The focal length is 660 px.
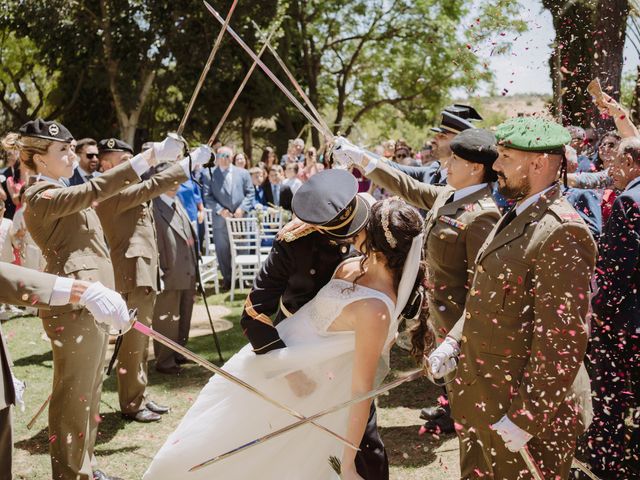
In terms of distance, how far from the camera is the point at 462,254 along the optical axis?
4.05 meters

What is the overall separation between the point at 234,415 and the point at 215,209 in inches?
329

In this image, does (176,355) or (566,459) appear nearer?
(566,459)

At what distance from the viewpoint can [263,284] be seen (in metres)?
3.32

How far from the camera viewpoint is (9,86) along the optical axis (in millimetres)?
32625

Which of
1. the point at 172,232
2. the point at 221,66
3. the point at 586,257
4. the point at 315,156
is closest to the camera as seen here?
the point at 586,257

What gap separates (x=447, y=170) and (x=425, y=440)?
85.6 inches

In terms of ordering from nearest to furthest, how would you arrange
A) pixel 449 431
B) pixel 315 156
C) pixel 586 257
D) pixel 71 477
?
pixel 586 257 < pixel 71 477 < pixel 449 431 < pixel 315 156

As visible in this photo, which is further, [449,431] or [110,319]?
[449,431]

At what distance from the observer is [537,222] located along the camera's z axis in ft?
8.72

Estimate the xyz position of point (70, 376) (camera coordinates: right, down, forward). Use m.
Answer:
(-1.51, 0.82, 3.98)

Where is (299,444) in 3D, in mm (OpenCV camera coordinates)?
(-107, 1064, 3430)

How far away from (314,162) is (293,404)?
8982 mm

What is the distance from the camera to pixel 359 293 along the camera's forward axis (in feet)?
10.4

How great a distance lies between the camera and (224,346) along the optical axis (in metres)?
7.66

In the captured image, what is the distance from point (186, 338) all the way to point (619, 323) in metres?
4.60

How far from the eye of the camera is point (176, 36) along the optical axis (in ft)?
63.1

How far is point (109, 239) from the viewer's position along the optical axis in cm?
574

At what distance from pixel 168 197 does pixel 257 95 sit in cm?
1785

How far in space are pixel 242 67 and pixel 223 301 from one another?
1461 cm

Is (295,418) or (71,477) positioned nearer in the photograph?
(295,418)

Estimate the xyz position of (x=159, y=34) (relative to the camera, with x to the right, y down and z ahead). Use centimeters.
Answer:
(-475, -608, 1948)

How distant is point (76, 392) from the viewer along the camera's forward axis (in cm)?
400
